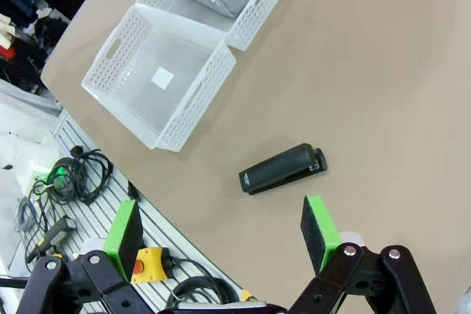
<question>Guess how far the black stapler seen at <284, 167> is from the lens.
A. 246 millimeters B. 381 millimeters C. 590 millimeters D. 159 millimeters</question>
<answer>B.</answer>
